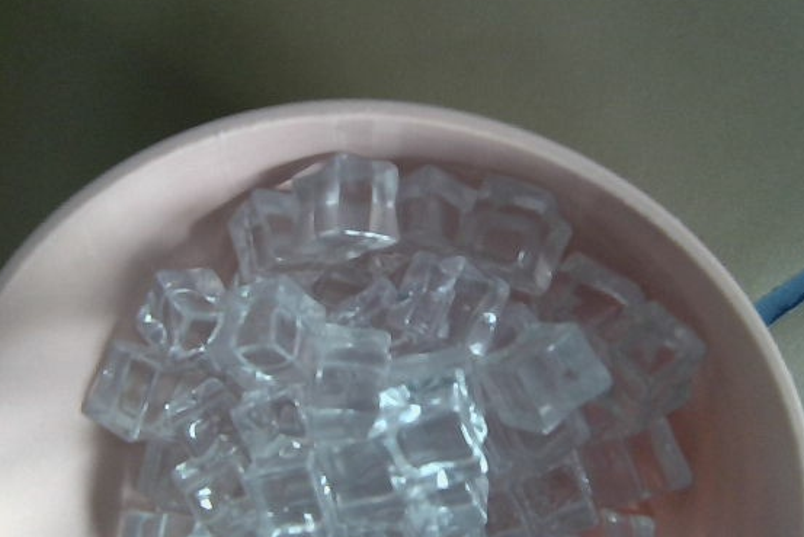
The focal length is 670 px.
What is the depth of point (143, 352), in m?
0.195
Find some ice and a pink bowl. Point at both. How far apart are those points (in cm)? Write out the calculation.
Ice: pixel (346, 197), depth ≈ 17.3 cm
Pink bowl: pixel (38, 473), depth ≈ 18.5 cm
Offset across the image ≈ 11.4 cm
Depth offset = 18.5 − 17.3 = 1.2 cm
Distance = √(offset across the image² + depth offset²) = √(11.4² + 1.2²) = 11.5 cm
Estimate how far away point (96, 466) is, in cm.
20.4
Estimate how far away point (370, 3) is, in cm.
22.1
